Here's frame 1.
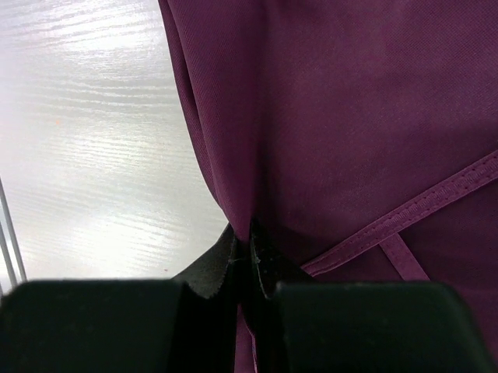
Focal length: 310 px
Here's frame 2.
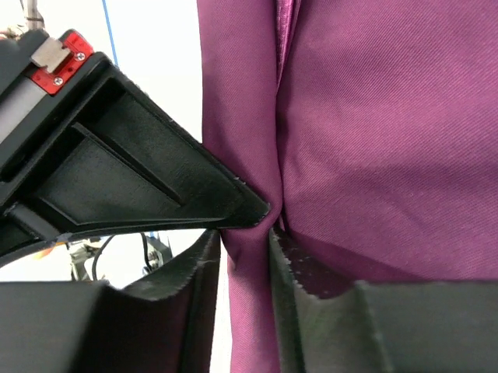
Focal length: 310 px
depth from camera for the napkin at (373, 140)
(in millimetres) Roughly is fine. About 97 mm
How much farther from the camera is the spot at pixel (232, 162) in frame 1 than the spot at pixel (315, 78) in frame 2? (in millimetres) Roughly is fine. 21 mm
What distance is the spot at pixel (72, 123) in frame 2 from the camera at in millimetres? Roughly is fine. About 101 mm
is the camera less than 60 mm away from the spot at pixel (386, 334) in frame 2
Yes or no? Yes
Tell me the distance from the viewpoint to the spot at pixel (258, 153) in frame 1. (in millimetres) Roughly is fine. About 136 mm
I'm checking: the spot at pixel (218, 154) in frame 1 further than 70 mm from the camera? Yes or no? Yes
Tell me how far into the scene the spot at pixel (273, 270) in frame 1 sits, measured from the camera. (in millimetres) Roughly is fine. About 90 mm
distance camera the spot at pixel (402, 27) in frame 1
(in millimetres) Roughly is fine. About 102 mm
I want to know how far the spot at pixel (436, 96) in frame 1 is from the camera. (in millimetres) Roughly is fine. About 103 mm
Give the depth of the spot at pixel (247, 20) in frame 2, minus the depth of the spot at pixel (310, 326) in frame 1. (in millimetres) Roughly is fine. 81 mm
